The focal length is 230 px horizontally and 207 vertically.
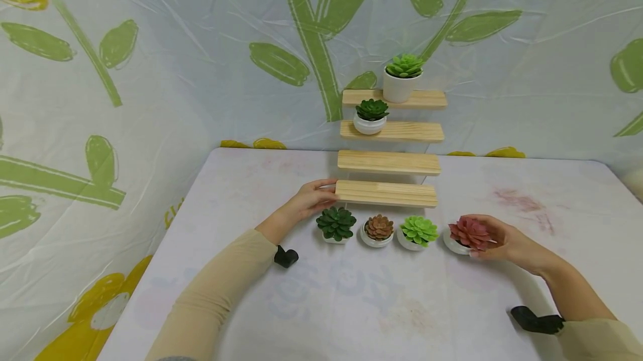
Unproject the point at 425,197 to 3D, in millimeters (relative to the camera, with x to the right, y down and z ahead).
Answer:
(220, 39, 464)

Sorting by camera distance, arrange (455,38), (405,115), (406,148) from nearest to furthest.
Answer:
(455,38) < (405,115) < (406,148)

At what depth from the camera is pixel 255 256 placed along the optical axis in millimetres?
356

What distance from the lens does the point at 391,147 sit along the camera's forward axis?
0.618 metres

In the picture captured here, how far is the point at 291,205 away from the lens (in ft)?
1.386

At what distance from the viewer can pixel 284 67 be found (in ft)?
1.500

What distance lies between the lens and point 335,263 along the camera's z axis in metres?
0.446

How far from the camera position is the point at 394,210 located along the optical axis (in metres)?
0.500

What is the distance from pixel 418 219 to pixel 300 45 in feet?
1.336

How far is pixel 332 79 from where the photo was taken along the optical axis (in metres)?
0.481

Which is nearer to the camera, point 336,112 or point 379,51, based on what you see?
point 379,51

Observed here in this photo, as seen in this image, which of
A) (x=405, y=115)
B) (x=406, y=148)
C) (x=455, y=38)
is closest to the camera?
(x=455, y=38)

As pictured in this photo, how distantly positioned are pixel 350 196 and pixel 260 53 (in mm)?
343

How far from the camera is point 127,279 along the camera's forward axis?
510 mm

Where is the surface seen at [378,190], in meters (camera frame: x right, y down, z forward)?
(0.132, 0.025, 0.479)

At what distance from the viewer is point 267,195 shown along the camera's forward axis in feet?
1.851

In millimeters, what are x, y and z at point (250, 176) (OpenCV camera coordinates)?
(-162, -10, 602)

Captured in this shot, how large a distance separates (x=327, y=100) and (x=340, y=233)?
319 mm

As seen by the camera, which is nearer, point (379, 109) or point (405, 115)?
point (379, 109)

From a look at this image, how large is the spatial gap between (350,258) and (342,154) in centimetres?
23.0

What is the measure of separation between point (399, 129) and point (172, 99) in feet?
1.641

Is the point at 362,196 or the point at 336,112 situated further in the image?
the point at 336,112

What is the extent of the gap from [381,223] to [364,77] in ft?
1.045
